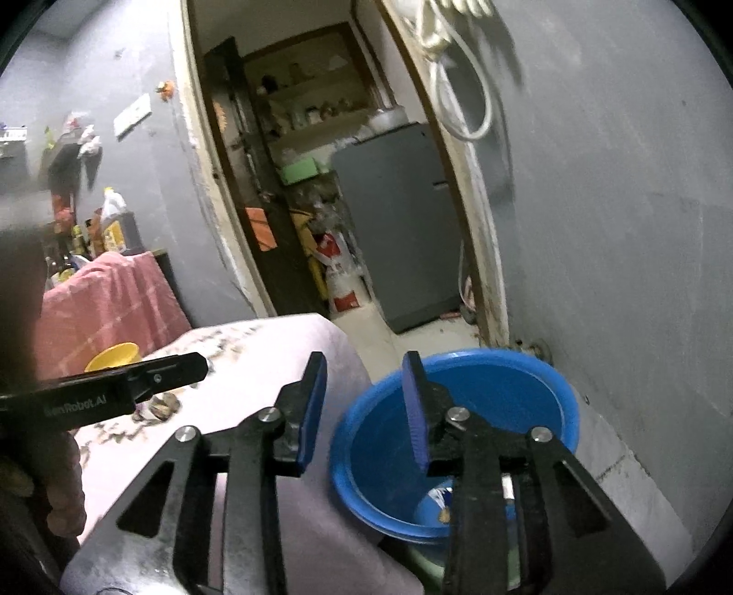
From the viewpoint of this shot, is the surface at (276, 253) under 600 mm away? Write 1 for yes and 0 for no.
Answer: 0
Range to the surface at (165, 152)?
Answer: 627 mm.
depth check: the surface at (240, 333) beyond the surface at (354, 83)? Write 1 for yes and 0 for no.
Answer: 0
